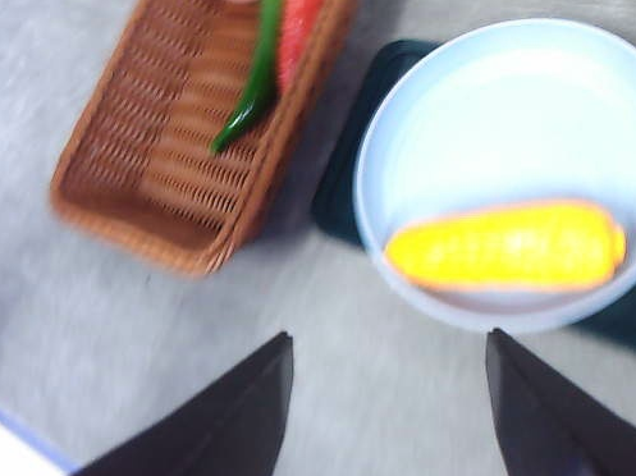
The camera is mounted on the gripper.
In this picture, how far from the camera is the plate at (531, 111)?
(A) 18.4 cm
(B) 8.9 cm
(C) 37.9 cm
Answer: C
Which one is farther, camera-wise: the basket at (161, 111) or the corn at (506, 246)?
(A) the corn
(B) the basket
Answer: B
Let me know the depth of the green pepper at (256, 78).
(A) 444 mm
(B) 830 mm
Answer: A
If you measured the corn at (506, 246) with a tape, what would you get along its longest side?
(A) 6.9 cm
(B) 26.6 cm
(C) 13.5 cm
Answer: C
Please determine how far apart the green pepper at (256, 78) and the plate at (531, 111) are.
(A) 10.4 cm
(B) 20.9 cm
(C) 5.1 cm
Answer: B
